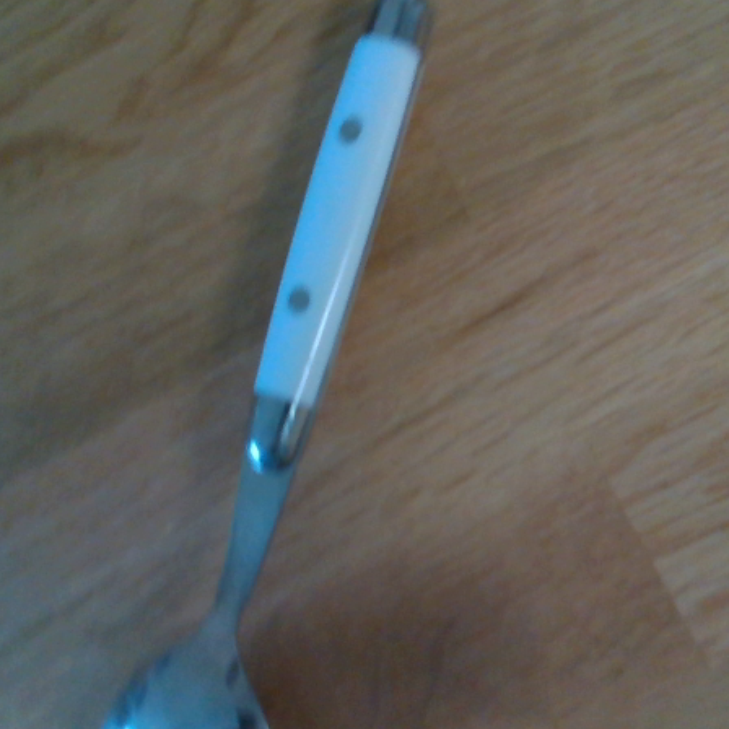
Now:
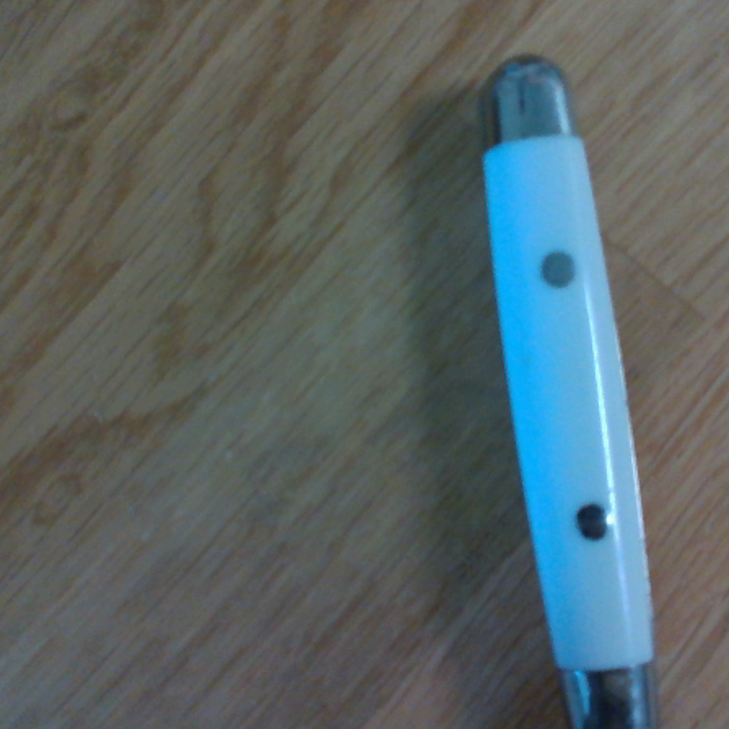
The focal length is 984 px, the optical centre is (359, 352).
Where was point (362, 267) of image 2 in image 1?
[266, 102]
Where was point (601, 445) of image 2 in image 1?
[335, 259]
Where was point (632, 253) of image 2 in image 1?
[445, 159]
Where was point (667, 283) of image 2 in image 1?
[460, 189]
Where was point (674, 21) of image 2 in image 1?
[545, 7]
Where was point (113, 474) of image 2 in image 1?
[60, 176]
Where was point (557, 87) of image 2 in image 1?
[415, 17]
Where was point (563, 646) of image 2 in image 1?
[262, 375]
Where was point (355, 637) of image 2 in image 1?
[165, 338]
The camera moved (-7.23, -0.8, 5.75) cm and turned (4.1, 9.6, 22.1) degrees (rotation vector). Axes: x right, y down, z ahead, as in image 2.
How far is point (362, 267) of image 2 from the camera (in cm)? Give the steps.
Same point in image 1: (266, 102)
Lens distortion: small
Corrected for the turn = (266, 102) rotated by (-4.1, -9.6, -22.1) degrees = (25, 252)
Disparity in x = 25 − 362 = -337 px
Pixels from centre = 25 − 359 = -334 px
Depth = (focal length × move right − pixels from centre × move ahead) / disparity = (984 × (-7.23) − (-334) × 5.75) / (-337) = (-7114.32 − (-1920.5)) / (-337) = -5193.82 / (-337) = 15.4 cm
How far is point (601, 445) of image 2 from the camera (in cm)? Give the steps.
Same point in image 1: (335, 259)
Lens distortion: small
Corrected for the turn = (335, 259) rotated by (-4.1, -9.6, -22.1) degrees = (152, 375)
Disparity in x = 152 − 601 = -449 px
Pixels from centre = 152 − 359 = -207 px
Depth = (focal length × move right − pixels from centre × move ahead) / disparity = (984 × (-7.23) − (-207) × 5.75) / (-449) = (-7114.32 − (-1190.25)) / (-449) = -5924.07 / (-449) = 13.2 cm
